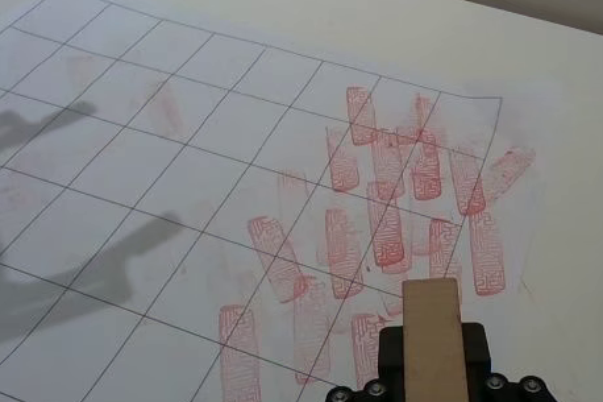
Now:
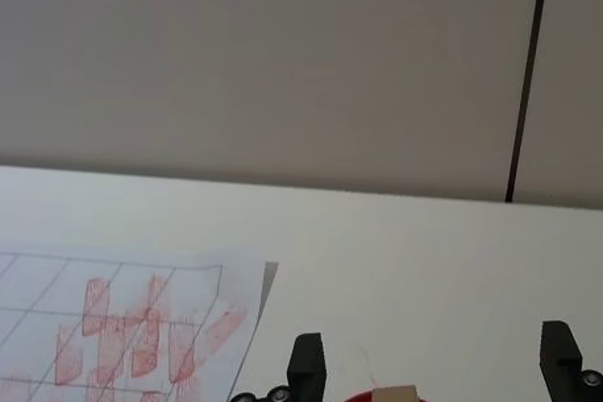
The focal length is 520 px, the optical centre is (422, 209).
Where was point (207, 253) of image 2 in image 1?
[478, 82]
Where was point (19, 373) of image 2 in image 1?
[292, 170]
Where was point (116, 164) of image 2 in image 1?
out of view
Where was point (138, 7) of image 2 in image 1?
out of view
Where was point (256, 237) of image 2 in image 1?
[530, 75]
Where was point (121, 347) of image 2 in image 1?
[399, 164]
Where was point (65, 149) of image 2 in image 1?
out of view
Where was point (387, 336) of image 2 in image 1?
out of view
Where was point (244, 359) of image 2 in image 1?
[539, 205]
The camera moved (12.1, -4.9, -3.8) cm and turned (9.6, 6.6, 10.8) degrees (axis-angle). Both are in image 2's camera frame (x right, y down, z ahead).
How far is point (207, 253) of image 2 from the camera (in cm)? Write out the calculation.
In image 1: (478, 82)
Lens distortion: small
Without the rotation = (478, 82) rotated by (-9.6, -6.6, -10.8) degrees = (401, 169)
Parallax in x = 401 - 207 = 194 px
Pixels from centre = 401 - 422 = -21 px
Depth = (focal length × move right - pixels from centre × move ahead) / parallax = (520 × 12.1 - (-21) × (-3.8)) / 194 = (6292 - 79.8) / 194 = 6212.2 / 194 = 32.0 cm
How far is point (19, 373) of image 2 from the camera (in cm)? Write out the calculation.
In image 1: (292, 170)
Lens distortion: too large to triangulate
Depth ≈ 25.8 cm
